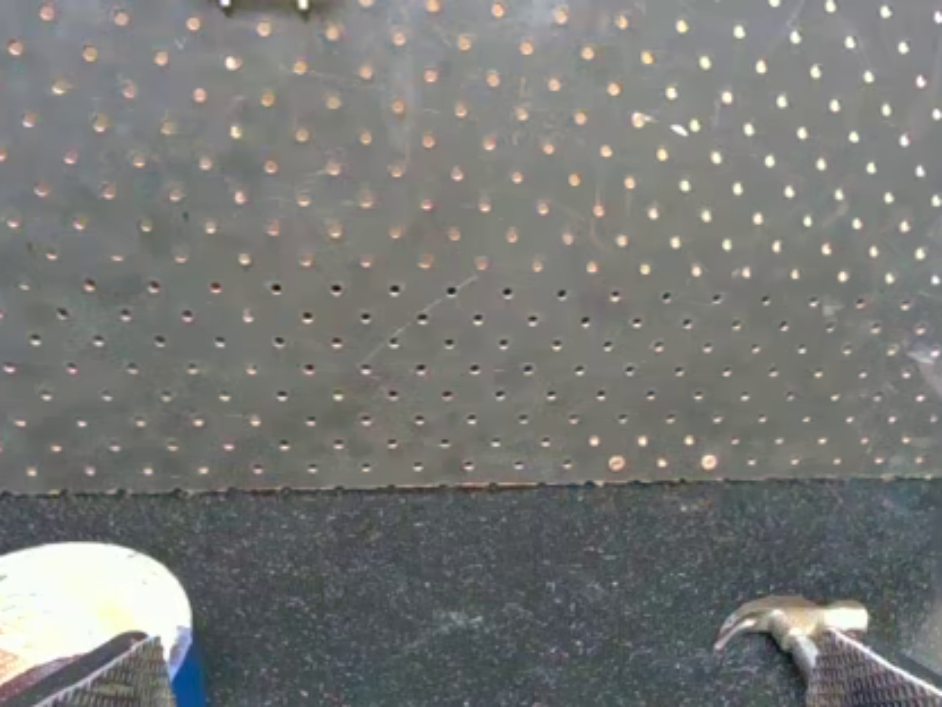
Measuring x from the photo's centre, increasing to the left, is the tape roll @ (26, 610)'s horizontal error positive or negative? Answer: Positive
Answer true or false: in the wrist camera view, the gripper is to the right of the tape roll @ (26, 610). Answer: True
